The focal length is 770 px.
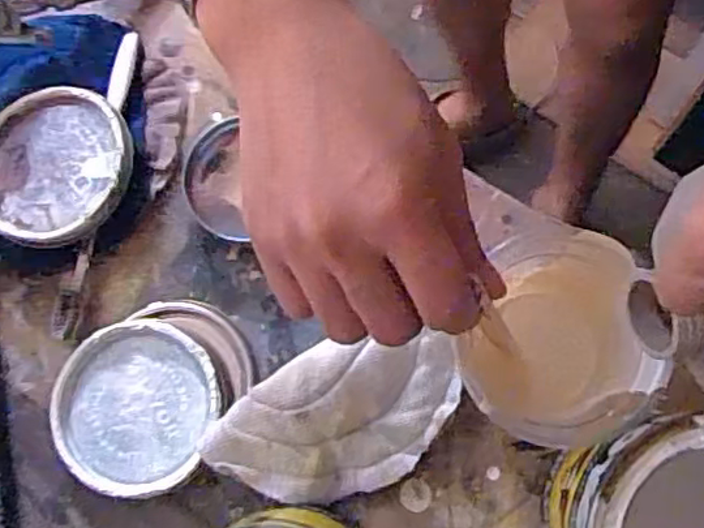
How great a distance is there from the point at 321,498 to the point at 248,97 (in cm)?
22.2

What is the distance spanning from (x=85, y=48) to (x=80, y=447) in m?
0.237

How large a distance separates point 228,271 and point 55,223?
102 mm

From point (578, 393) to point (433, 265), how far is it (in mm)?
183

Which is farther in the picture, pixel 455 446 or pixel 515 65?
pixel 515 65

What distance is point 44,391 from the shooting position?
44.5cm

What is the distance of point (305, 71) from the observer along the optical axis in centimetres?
27.2

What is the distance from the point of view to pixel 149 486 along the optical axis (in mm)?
417

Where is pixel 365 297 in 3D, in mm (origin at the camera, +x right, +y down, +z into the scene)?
(5, 12, 277)

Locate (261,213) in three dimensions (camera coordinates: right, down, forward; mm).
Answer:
(-33, -19, 283)

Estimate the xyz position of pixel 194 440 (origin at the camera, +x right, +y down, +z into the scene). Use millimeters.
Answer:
(-84, 95, 423)

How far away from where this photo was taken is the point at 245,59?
288 millimetres

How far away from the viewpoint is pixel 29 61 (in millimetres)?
470

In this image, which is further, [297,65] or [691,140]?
[691,140]

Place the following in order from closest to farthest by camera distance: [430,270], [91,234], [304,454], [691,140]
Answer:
1. [430,270]
2. [304,454]
3. [91,234]
4. [691,140]

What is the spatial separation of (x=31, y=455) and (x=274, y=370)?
14.3 centimetres

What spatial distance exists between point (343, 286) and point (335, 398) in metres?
0.144

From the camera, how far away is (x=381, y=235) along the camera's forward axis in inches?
10.05

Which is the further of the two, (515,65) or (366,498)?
(515,65)

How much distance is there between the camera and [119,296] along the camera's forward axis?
45.0cm

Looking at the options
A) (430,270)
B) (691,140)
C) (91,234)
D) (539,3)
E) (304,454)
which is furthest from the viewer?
(691,140)

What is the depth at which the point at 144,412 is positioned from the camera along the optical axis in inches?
16.86

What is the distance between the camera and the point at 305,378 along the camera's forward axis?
0.407m
